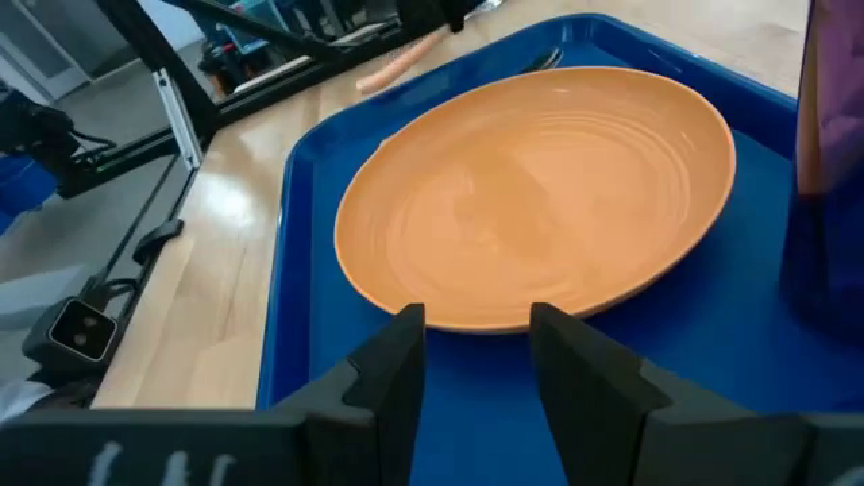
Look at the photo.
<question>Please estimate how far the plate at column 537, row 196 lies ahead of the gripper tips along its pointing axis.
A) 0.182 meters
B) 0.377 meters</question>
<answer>A</answer>
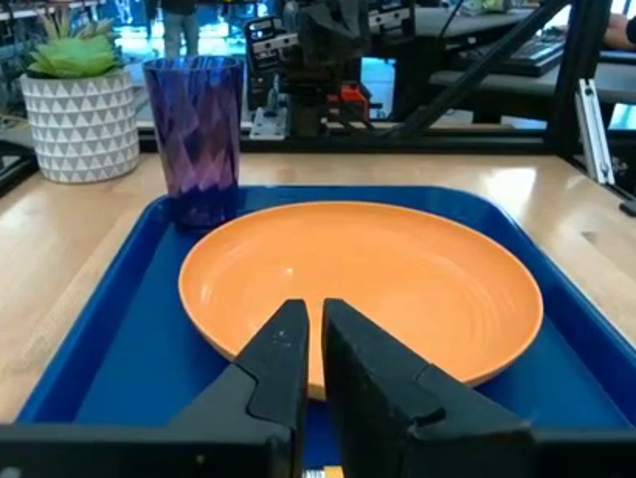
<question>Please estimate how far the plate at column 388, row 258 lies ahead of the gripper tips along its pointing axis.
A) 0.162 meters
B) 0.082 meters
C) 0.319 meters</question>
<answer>C</answer>
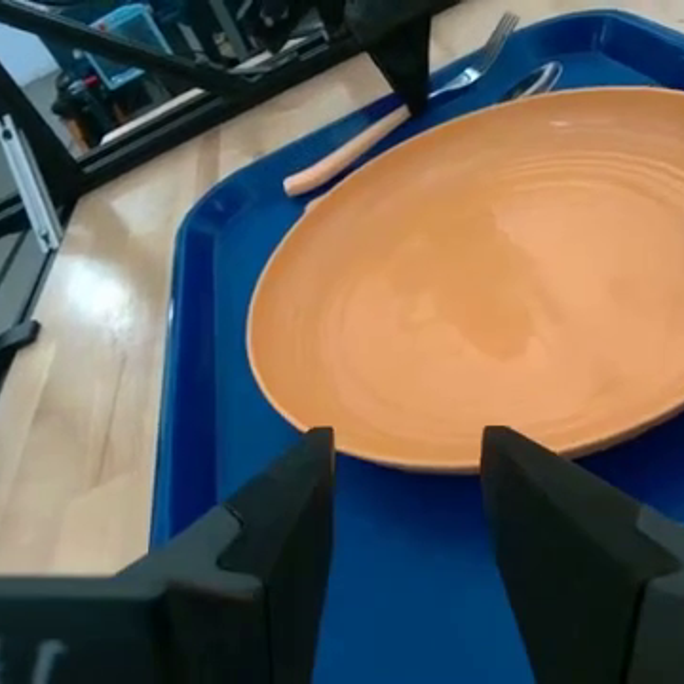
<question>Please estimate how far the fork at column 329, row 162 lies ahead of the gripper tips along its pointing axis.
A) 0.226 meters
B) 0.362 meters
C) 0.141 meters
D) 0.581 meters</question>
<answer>B</answer>
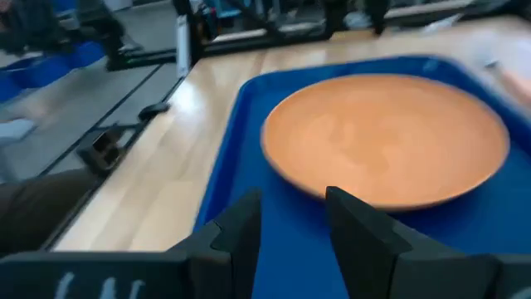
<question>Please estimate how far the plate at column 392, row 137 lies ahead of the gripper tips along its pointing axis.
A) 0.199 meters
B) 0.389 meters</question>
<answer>A</answer>
